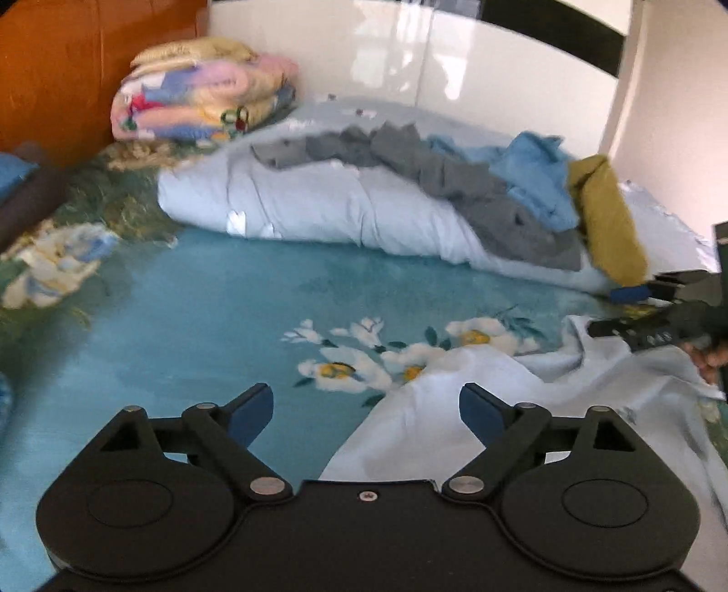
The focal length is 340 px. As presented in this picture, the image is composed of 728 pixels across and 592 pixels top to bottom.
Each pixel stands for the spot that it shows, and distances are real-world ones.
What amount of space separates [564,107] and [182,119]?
169.5 cm

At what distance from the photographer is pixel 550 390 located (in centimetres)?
24.1

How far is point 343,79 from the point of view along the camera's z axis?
53.19 inches

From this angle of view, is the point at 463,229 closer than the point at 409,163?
Yes

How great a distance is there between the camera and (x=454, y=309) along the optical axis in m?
0.339

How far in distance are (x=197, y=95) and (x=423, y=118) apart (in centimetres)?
73.4

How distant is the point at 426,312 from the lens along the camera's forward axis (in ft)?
1.084

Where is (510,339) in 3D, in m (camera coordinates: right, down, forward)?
(0.138, 0.036, 0.312)

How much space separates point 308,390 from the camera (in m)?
0.245

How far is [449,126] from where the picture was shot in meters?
0.994

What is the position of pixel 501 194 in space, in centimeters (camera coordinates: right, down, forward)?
(15.8, -13.0, 37.1)

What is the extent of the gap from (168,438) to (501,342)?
29.5 centimetres

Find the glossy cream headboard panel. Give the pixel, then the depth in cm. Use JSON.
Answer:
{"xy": [409, 59], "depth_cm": 127.8}

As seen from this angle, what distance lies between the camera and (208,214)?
0.357 m

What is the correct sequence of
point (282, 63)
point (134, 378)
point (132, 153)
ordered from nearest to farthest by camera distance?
point (134, 378), point (132, 153), point (282, 63)

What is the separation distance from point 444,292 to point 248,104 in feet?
2.442

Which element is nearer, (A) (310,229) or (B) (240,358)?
(B) (240,358)

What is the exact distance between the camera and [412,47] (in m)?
1.236
